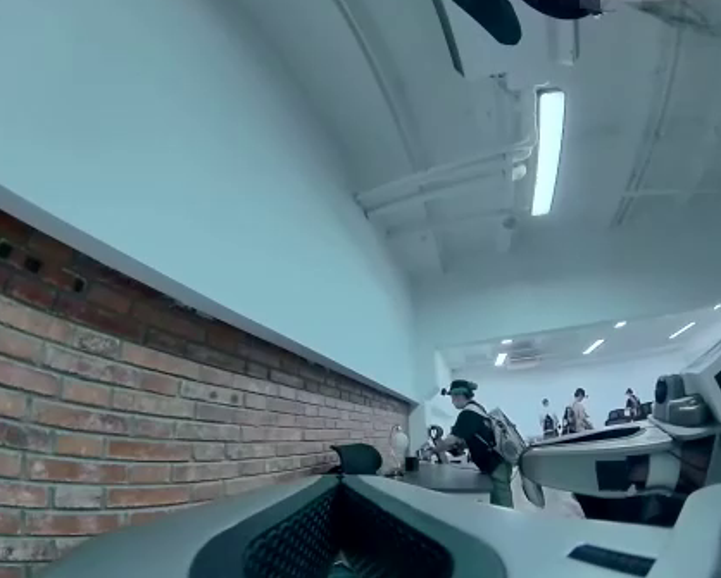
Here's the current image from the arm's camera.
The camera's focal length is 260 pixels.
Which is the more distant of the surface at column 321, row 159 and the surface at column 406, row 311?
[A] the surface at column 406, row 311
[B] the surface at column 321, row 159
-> [A] the surface at column 406, row 311
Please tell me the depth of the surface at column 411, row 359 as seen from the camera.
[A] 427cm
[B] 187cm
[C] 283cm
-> [C] 283cm
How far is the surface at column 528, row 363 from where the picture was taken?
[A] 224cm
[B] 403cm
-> [B] 403cm
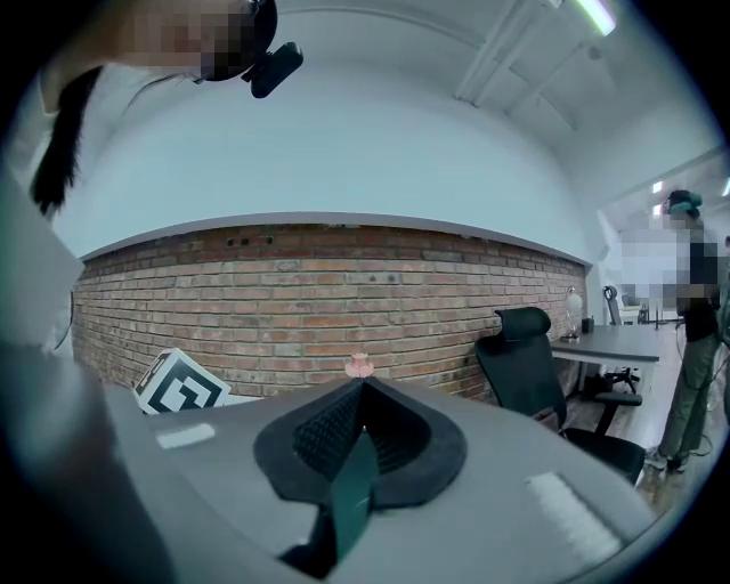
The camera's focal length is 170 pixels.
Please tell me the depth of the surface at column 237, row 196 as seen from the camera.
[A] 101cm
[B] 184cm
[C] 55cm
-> [C] 55cm
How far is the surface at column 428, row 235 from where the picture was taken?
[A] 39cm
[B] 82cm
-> [B] 82cm
